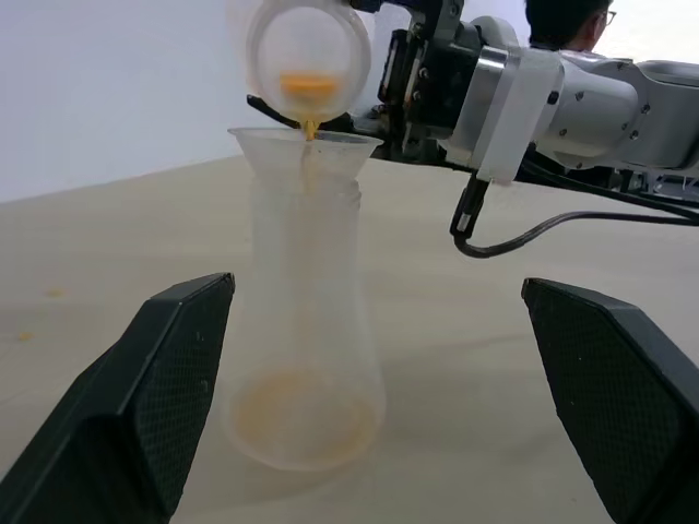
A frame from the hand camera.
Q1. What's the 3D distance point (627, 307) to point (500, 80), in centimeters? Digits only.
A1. 14.4

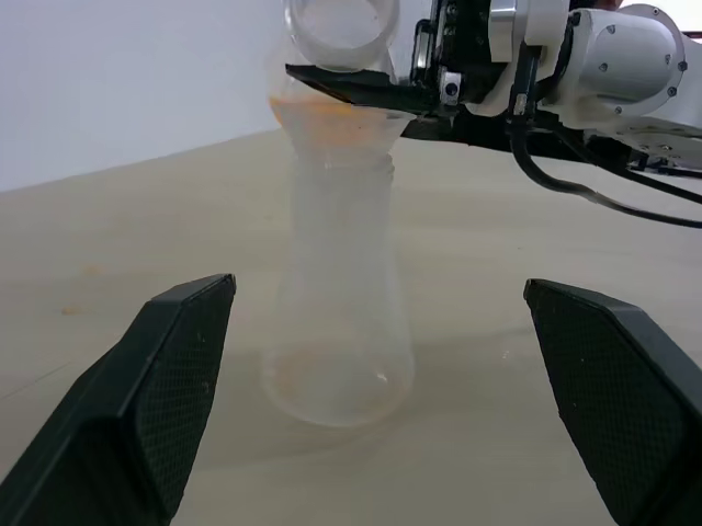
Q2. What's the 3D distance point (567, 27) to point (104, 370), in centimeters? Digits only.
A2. 24.3

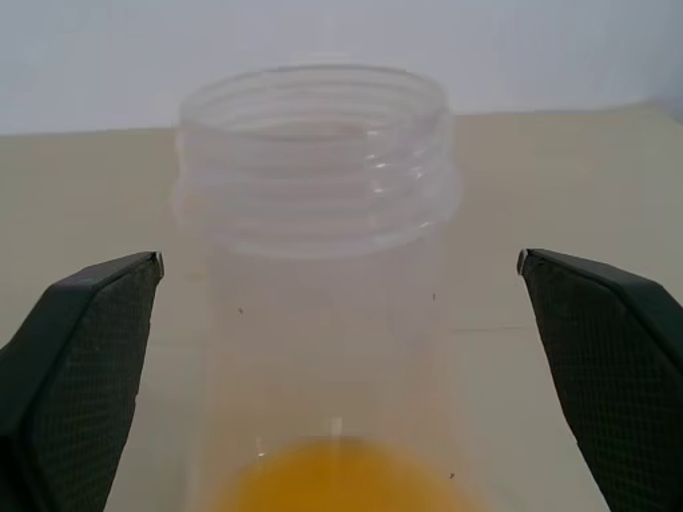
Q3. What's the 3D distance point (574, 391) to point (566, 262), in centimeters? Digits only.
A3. 2.1

